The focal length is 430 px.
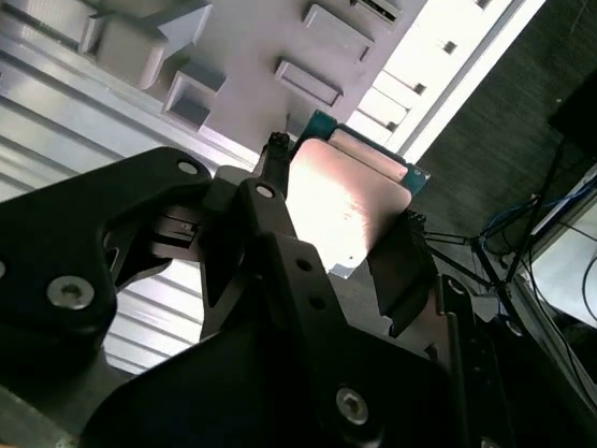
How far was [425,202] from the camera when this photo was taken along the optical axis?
4.590ft

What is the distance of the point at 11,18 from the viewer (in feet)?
1.141

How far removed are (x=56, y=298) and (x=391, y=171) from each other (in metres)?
0.105

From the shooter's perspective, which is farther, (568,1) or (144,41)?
(568,1)

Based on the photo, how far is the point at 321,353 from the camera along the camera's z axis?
6.8cm

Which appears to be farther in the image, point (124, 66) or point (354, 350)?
point (124, 66)

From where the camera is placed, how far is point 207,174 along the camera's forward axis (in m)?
0.108

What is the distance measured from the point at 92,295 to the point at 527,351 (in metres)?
0.097

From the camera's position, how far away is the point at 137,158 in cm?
10.0

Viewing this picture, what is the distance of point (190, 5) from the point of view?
0.990 feet

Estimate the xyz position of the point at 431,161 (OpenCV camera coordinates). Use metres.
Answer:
(0.412, -0.193, 1.315)

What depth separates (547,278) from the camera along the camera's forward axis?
1.365 metres

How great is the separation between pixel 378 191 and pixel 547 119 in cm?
132.3

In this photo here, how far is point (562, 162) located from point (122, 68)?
1.398m

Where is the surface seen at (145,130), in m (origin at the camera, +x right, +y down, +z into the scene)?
(-0.141, -0.086, 0.395)

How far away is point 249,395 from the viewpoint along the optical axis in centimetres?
6.5

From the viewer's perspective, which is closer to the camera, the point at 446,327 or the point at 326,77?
the point at 446,327

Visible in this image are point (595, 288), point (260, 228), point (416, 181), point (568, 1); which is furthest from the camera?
point (595, 288)

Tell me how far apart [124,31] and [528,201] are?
142.4 centimetres

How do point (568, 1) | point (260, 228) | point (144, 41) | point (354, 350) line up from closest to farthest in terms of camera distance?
point (354, 350) → point (260, 228) → point (144, 41) → point (568, 1)

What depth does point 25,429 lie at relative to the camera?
58 millimetres

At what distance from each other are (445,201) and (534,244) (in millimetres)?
300

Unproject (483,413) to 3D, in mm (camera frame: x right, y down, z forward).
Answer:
(32, 33, 73)
